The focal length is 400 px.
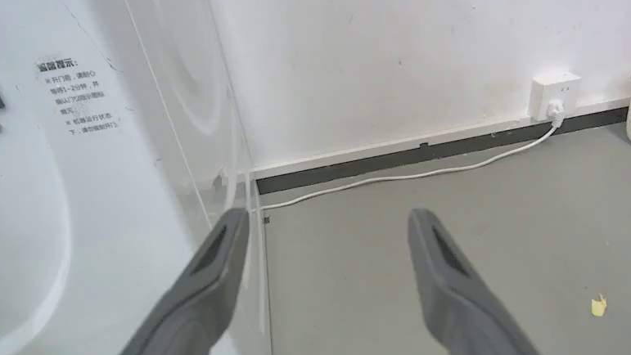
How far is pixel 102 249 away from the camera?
30.2 cm

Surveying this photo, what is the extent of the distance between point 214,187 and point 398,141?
1.932 ft

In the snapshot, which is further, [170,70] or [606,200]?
[606,200]

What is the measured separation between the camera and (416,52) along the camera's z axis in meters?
0.816

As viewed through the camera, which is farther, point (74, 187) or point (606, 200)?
point (606, 200)

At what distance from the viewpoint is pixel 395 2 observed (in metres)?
0.762

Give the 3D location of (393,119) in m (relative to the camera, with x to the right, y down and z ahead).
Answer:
(0.171, -0.128, 0.887)

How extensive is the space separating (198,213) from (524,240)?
2.006 feet

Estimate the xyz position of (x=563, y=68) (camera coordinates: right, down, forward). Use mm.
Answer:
(545, -240, 879)

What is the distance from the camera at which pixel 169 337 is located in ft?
0.234

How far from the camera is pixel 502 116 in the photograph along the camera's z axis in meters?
0.920

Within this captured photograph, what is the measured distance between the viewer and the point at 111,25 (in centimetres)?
23.4

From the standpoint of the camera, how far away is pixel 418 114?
2.913 ft

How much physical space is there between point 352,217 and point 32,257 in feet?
1.966

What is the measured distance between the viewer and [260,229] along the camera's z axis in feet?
2.633

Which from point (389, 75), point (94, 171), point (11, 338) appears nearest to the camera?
point (94, 171)

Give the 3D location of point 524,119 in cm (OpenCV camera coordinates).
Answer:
(48.2, -13.3, 92.5)

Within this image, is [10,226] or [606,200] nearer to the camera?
[10,226]

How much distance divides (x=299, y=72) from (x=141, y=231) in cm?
57.9

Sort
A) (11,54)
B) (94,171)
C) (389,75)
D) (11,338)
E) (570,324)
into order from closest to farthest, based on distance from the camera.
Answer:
(11,54) → (94,171) → (11,338) → (570,324) → (389,75)

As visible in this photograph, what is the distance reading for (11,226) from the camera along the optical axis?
0.999 feet

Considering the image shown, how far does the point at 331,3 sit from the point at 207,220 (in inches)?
21.45

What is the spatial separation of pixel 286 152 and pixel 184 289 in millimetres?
824
